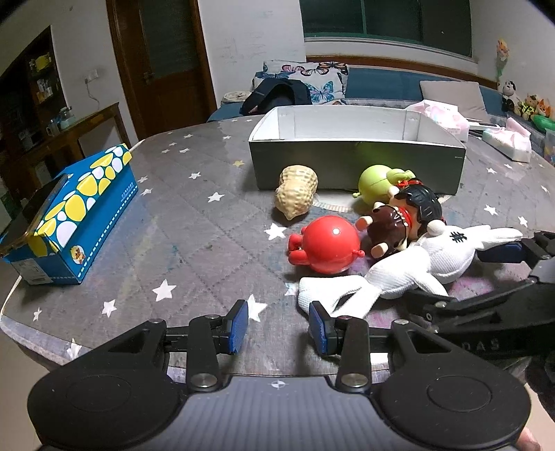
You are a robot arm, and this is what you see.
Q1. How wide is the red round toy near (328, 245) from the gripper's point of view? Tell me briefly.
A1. Just about 2.2 inches.

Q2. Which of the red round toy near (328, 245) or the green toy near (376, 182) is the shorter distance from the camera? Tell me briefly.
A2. The red round toy is nearer.

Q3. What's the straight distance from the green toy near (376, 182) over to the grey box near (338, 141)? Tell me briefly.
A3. 2.7 inches or so.

